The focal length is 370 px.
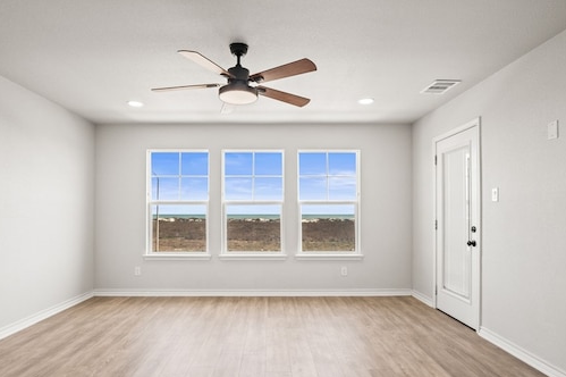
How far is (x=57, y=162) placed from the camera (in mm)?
4510

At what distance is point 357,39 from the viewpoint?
294 centimetres

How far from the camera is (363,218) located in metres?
5.60

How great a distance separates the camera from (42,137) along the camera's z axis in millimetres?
4225

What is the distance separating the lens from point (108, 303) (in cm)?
489

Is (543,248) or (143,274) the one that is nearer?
(543,248)

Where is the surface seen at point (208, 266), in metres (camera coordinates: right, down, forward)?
(-1.11, 1.16, 5.43)

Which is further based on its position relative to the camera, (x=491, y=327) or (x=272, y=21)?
(x=491, y=327)

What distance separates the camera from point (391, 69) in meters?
3.57

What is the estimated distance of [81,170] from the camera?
5.07 metres

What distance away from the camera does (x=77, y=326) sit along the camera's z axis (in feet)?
12.7

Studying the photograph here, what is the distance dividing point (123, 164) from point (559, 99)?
203 inches

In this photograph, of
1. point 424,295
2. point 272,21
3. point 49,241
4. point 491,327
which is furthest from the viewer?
point 424,295

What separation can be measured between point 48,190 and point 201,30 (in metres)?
2.96

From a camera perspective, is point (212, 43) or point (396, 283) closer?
point (212, 43)

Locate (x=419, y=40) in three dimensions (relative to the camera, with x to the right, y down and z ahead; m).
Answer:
(1.04, -1.13, 2.97)

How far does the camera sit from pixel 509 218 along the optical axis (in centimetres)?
340

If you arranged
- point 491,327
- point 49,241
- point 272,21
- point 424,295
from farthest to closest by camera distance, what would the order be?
point 424,295 > point 49,241 > point 491,327 > point 272,21

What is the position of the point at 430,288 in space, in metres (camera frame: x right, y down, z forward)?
(1.94, 1.33, 4.97)

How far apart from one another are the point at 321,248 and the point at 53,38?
571 centimetres

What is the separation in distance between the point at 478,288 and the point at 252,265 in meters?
2.93

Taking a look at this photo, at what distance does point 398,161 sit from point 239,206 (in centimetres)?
247

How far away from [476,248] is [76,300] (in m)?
4.96
